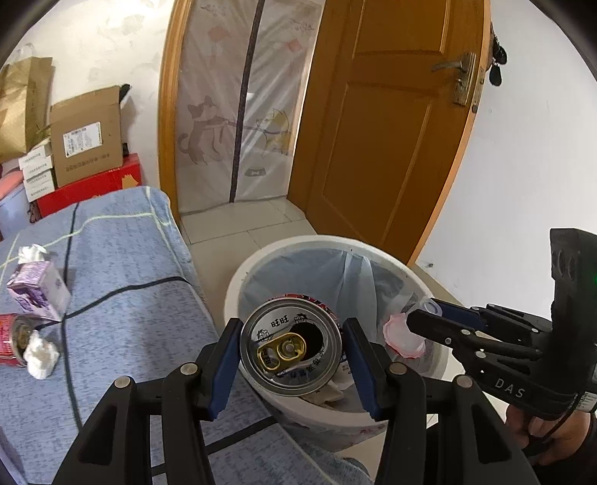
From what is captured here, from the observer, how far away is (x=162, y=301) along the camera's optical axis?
0.620 feet

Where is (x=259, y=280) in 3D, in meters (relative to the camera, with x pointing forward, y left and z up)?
(0.267, 0.046, -0.044)

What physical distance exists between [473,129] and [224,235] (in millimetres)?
1285

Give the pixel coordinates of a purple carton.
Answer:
(38, 290)

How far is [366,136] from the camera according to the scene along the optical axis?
84.7 centimetres

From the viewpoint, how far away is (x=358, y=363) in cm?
8.4

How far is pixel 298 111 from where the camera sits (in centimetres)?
128.9

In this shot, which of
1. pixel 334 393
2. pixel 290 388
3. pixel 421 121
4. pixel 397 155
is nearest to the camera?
pixel 290 388

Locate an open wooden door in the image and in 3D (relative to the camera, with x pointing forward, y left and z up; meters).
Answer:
(393, 127), at (0.704, -0.329, 0.405)

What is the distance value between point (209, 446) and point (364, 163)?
3.152 feet

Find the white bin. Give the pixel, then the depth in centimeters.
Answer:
(236, 284), 22.4 centimeters

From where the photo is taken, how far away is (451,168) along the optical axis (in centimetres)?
52.1

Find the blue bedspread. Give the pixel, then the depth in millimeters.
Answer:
(124, 319), 158 millimeters

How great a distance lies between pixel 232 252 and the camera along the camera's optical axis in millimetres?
1089

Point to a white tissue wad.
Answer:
[40, 355]

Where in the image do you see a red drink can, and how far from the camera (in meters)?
[291,355], 0.100 meters

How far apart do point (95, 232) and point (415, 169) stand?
0.791 m

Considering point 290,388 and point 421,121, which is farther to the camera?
point 421,121

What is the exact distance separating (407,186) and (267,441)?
29.65 inches

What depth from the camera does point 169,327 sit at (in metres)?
0.170

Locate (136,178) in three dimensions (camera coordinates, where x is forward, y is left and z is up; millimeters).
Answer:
(614, 522, 221)

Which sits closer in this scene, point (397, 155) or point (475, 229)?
point (397, 155)

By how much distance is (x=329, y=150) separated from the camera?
1121mm
